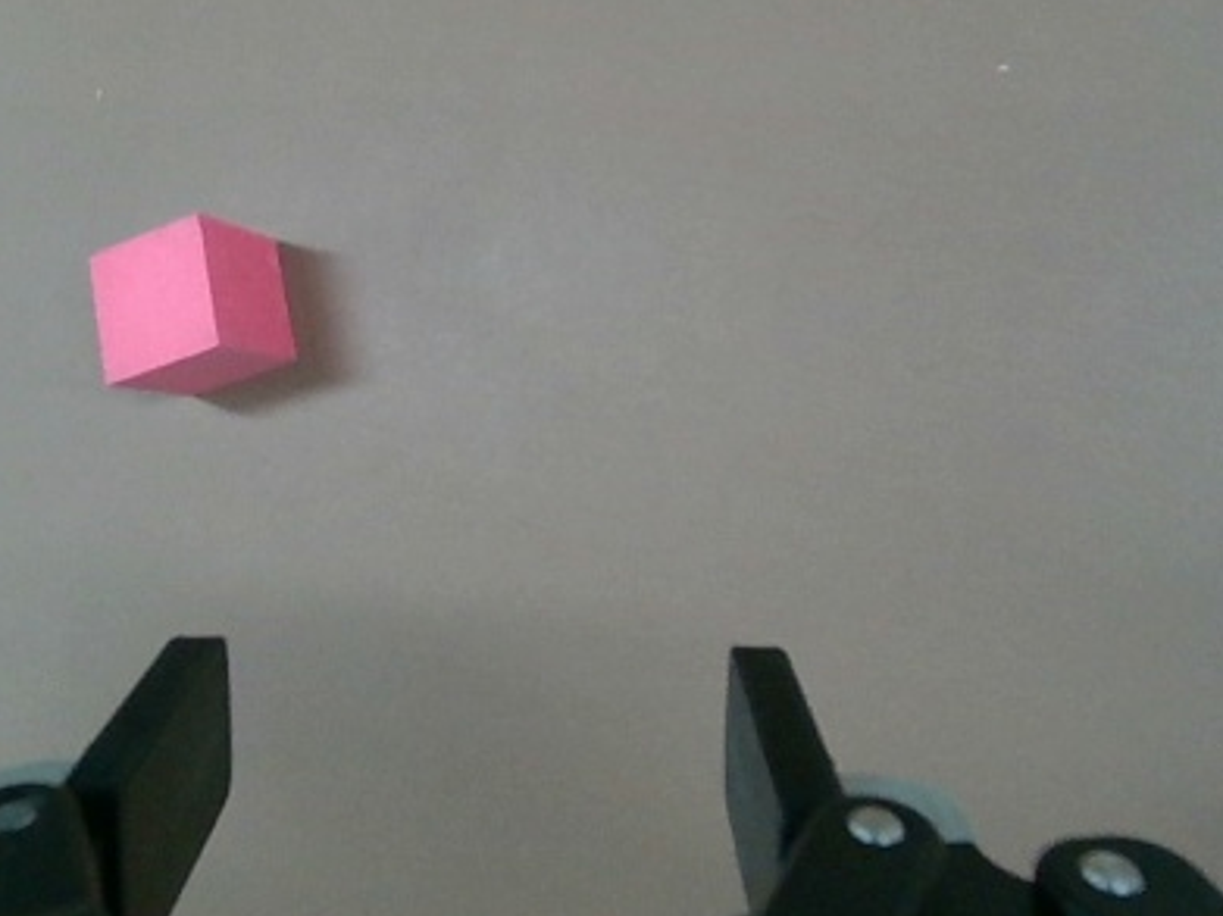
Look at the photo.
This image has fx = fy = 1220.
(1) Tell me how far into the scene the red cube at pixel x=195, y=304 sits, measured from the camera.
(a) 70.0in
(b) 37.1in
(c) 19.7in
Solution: (c) 19.7in
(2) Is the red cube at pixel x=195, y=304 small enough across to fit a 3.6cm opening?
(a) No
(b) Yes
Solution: (a) No
